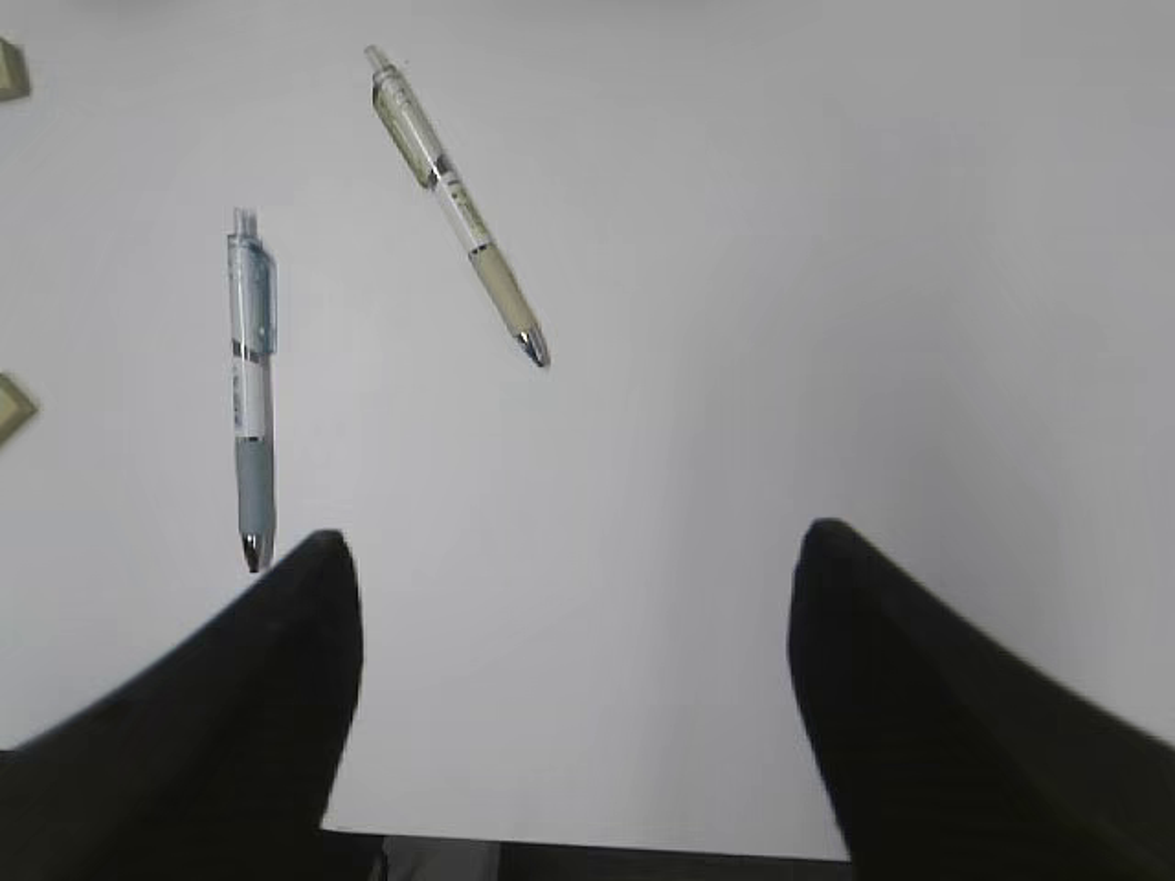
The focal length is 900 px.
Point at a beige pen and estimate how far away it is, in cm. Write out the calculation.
Location: (393, 100)
Opposite edges: (365, 51), (546, 366)
Size in the image = √((546 − 365)² + (366 − 51)²) = 363 px
Actual size ≈ 14.5 cm
Distance = focal length × actual size / size in the image = 900 × 14.5 / 363 = 36.0 cm
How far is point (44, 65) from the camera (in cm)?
36.4
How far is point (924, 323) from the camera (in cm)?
37.5
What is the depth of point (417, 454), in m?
0.369
